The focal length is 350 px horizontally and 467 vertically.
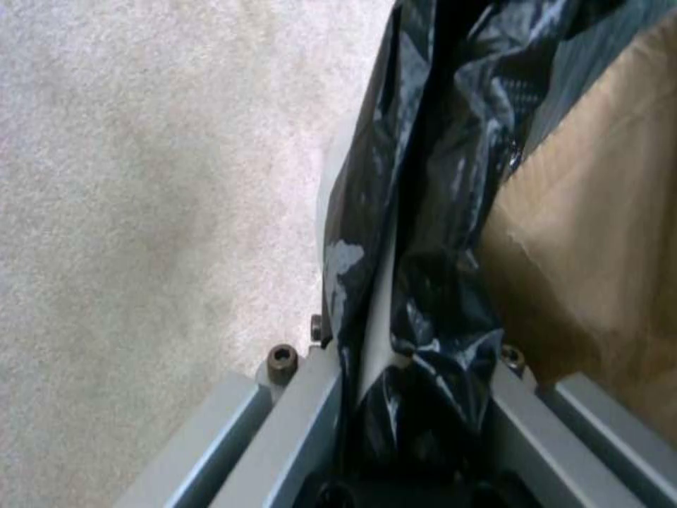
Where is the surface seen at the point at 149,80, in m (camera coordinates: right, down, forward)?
(-0.204, -0.140, 0.370)

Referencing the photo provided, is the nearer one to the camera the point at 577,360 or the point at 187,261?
the point at 577,360

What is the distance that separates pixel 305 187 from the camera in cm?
57.4

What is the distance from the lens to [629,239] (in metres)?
0.097

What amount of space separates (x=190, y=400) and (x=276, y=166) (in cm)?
26.7

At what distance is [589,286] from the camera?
0.104 meters

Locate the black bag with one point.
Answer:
[416,282]

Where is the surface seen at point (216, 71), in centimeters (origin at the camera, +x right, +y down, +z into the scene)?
(-15.2, -17.0, 43.0)

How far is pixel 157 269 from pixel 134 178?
0.078m

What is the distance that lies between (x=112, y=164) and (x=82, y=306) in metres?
0.110

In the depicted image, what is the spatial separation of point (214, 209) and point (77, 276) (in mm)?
156

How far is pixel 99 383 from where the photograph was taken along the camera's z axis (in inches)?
13.52

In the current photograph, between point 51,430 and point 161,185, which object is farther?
point 161,185

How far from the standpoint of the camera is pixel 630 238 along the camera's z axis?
97 millimetres

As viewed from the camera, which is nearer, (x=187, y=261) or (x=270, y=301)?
(x=187, y=261)

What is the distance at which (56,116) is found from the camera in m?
0.314

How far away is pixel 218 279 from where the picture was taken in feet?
1.467

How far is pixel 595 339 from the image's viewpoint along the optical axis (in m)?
0.104
